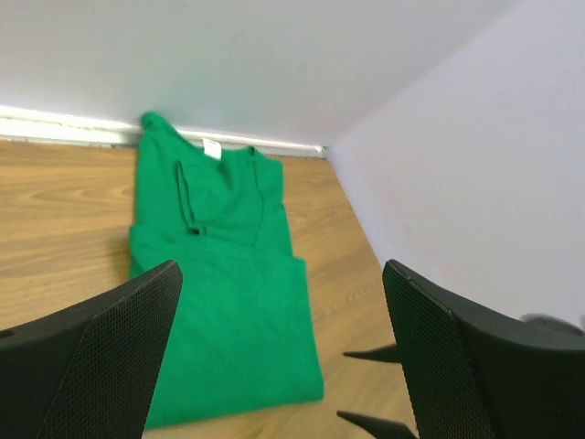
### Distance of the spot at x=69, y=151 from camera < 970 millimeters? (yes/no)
Yes.

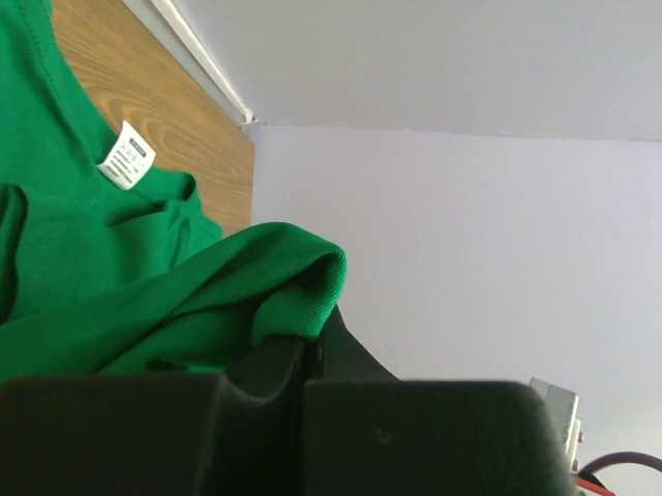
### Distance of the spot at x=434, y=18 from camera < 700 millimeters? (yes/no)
Yes.

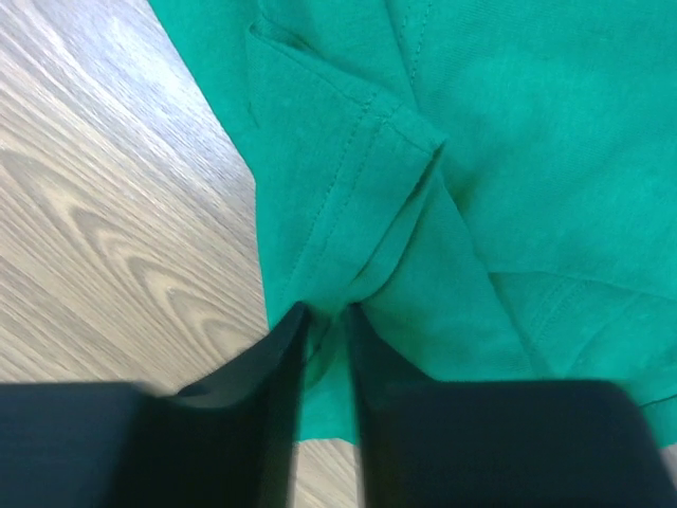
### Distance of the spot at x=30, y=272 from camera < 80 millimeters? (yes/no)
No.

